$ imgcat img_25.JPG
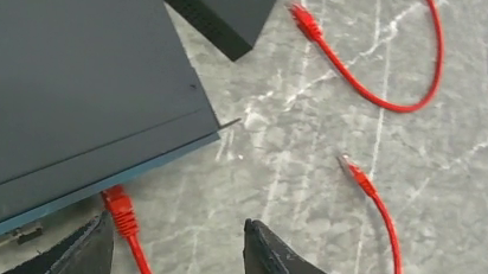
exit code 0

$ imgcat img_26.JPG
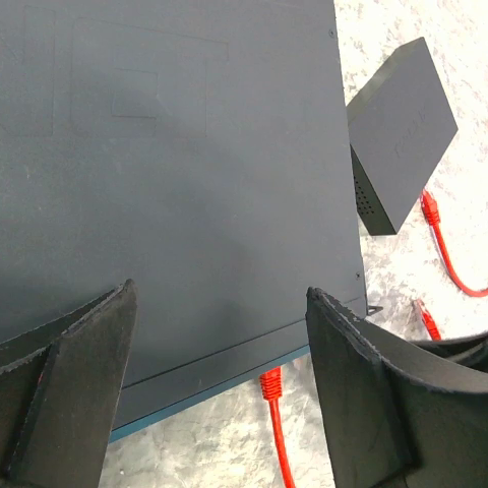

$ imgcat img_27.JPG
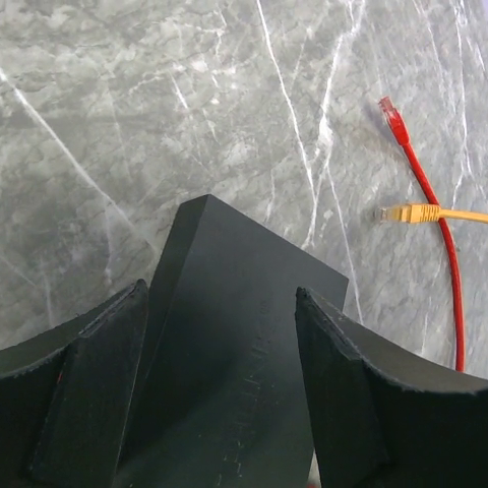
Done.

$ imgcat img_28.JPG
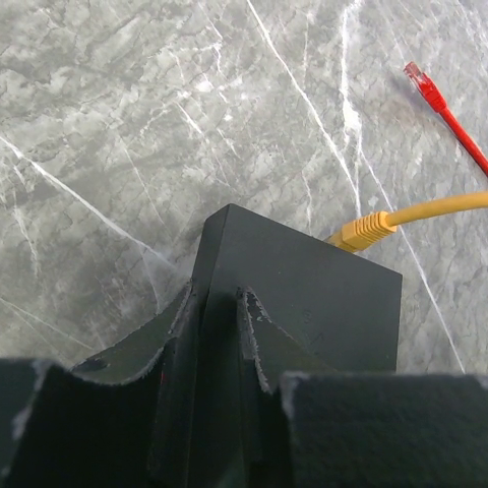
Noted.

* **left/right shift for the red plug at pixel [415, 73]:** right 12.2 centimeters
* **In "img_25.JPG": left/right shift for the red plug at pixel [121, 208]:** left 3.7 centimeters
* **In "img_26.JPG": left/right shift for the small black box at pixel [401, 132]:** right 14.0 centimeters
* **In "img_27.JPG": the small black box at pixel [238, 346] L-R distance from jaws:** right 0.7 centimeters
